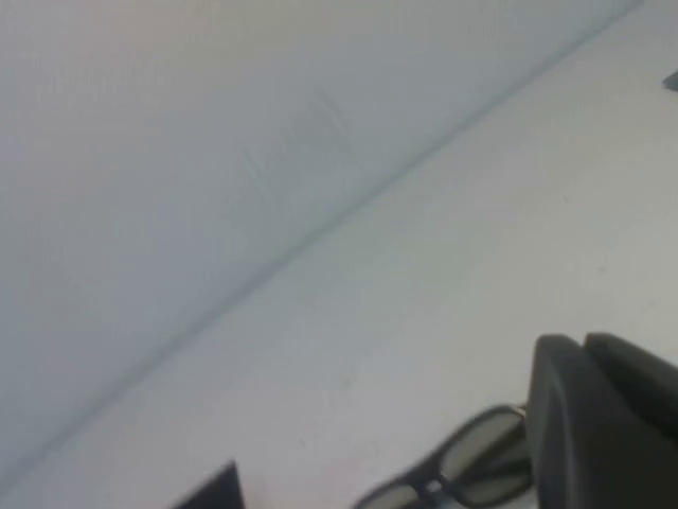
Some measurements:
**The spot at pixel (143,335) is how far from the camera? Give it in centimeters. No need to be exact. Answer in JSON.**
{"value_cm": 78}

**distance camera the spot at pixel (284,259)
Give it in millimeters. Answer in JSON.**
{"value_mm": 778}

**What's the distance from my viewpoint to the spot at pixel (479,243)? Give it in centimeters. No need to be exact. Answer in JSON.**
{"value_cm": 54}

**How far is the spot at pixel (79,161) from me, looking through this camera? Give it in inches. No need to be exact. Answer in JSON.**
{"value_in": 27}

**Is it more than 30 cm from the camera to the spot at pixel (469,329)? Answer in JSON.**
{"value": true}

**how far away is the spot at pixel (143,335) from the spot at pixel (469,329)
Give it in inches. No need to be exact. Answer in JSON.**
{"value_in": 18}

